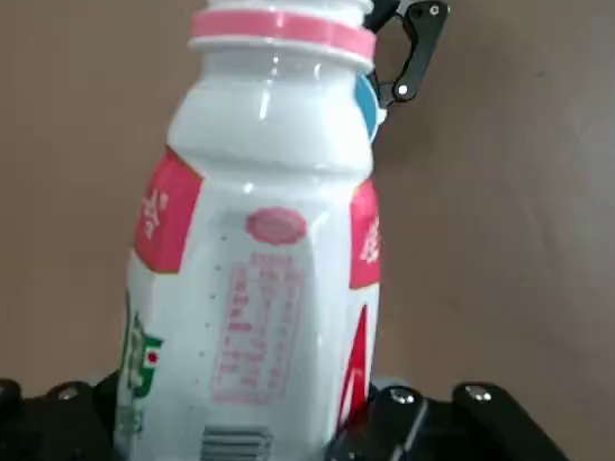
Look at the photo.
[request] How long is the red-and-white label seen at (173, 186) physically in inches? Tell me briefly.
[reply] About 0.9 inches.
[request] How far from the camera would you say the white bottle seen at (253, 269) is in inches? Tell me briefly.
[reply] Maybe 3.3 inches.
